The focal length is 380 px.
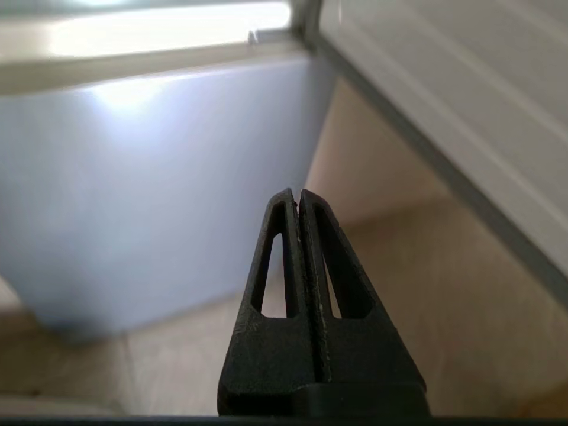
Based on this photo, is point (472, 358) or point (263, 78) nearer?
point (263, 78)

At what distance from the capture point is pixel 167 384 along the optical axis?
97.4cm

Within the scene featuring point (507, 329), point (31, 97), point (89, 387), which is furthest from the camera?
point (507, 329)

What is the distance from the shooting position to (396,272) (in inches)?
51.87

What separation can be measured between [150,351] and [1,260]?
503mm

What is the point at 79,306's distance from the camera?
0.82 metres

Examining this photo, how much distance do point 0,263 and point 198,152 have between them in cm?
38.9

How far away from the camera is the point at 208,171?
685 millimetres

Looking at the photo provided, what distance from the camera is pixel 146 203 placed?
0.67 metres

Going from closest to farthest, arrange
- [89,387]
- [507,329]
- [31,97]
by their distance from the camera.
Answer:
[31,97]
[89,387]
[507,329]

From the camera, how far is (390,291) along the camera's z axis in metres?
1.26

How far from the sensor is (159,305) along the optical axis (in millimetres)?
991

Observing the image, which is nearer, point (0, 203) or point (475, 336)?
point (0, 203)

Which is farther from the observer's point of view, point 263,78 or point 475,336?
point 475,336

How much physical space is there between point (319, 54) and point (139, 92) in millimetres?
283

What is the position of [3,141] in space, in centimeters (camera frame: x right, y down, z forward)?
(-35.9, -9.2, 46.8)

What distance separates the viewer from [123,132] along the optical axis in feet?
1.78

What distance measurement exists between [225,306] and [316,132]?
626 millimetres

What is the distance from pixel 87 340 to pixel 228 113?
741 mm

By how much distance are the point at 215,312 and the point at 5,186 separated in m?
0.70

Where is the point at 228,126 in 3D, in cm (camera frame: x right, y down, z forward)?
(-9.3, -14.2, 62.6)

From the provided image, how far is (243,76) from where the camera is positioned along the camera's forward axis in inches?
22.33

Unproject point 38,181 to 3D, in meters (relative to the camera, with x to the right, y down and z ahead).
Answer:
(-0.359, -0.046, 0.537)
